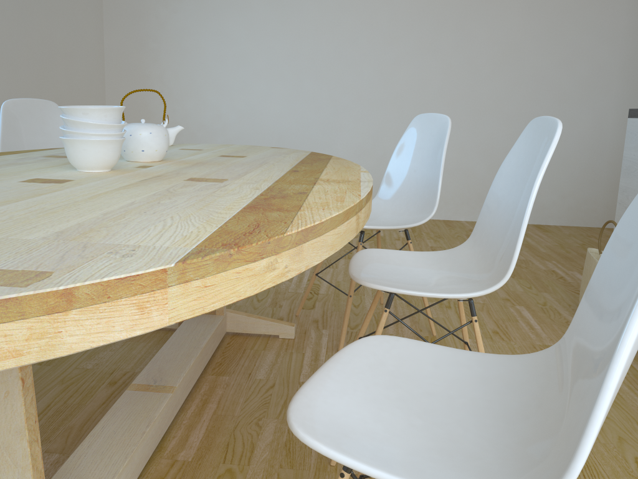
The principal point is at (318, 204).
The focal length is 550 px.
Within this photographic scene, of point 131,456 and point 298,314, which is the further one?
point 298,314

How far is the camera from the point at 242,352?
6.71 feet

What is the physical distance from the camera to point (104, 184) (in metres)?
1.14

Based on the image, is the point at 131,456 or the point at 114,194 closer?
the point at 114,194

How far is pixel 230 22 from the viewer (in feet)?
15.2

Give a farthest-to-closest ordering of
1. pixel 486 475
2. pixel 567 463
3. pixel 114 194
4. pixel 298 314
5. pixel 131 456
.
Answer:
pixel 298 314, pixel 131 456, pixel 114 194, pixel 486 475, pixel 567 463

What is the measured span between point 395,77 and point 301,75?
31.4 inches

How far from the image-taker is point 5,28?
3.43 m

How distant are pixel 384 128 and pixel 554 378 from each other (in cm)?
393

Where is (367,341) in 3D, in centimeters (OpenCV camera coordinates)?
(9, 25, 102)

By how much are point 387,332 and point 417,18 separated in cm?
309

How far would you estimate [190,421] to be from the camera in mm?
1587

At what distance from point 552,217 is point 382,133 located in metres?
1.63

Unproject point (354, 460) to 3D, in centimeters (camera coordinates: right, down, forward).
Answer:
(4, 31, 67)

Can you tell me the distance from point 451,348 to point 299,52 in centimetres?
396

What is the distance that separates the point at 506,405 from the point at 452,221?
398cm

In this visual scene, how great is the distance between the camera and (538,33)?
14.7ft

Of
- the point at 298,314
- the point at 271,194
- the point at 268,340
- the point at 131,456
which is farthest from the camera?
the point at 298,314

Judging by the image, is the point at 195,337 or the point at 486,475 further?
the point at 195,337

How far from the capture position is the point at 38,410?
162cm

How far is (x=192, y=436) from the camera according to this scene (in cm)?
152

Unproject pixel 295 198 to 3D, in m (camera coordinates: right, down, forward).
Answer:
(-0.04, -0.01, 1.05)

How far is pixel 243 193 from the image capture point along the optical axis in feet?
3.56
